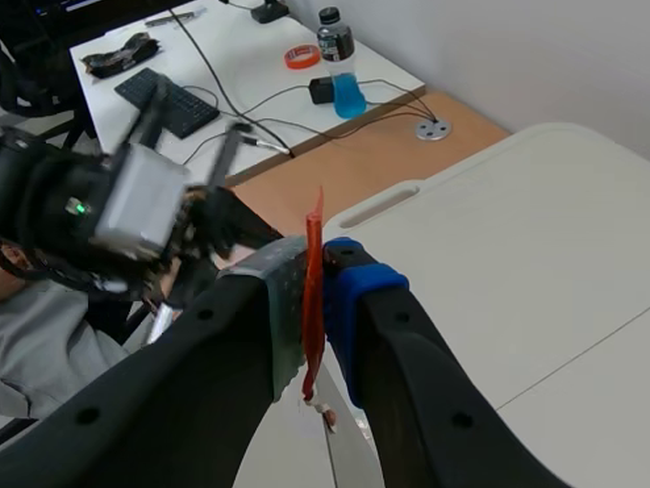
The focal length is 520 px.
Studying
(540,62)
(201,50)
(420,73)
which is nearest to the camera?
(540,62)

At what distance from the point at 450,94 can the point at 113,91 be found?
93.9 centimetres

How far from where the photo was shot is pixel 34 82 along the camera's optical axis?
7.956 ft

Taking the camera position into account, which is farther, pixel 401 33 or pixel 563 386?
pixel 401 33

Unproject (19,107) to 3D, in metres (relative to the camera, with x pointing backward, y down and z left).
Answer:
(-2.551, -0.650, 1.447)

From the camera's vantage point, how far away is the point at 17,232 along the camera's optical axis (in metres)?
0.29

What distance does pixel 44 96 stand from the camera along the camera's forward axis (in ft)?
8.16

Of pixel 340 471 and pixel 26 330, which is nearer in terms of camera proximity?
pixel 340 471

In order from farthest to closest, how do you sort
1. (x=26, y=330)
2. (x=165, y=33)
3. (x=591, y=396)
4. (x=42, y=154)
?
(x=165, y=33) → (x=26, y=330) → (x=591, y=396) → (x=42, y=154)

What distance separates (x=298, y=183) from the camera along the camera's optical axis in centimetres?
101.9

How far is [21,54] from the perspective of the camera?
229.5 cm

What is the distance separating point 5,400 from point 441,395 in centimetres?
123.4

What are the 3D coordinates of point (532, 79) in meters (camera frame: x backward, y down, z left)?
(-0.835, -0.276, -0.347)

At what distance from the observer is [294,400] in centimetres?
44.9

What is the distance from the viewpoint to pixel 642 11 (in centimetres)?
58.8

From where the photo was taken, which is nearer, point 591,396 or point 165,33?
point 591,396

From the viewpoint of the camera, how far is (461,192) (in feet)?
1.88

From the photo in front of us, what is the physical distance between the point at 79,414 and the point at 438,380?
0.05 meters

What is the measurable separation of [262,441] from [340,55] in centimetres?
81.1

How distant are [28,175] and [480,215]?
16.28 inches

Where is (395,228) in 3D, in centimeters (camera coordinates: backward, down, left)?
(-55.9, -1.7, -7.7)

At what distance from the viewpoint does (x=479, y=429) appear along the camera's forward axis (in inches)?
2.47

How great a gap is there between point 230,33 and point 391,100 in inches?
27.58
